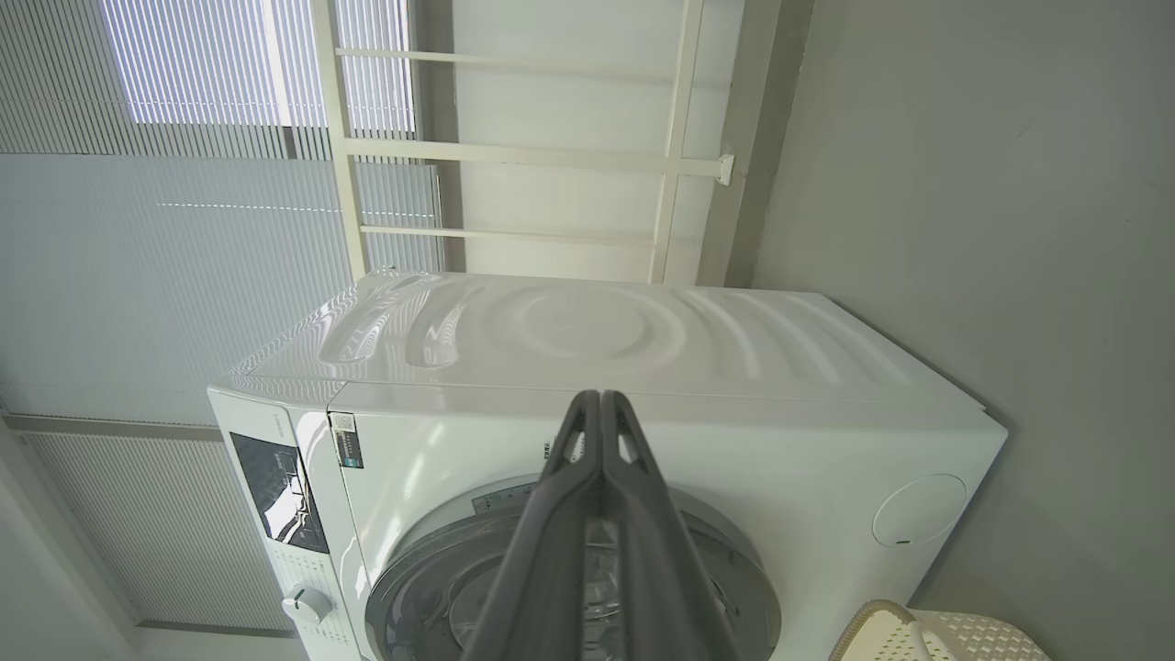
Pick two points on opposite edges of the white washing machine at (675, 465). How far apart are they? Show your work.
Physical span ≈ 75.9 cm
Edges: (234, 465), (989, 465)
Span in pixels = 989 - 234 = 755 px
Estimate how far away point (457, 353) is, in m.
0.50
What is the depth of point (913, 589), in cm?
50.9
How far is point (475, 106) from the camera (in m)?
1.09
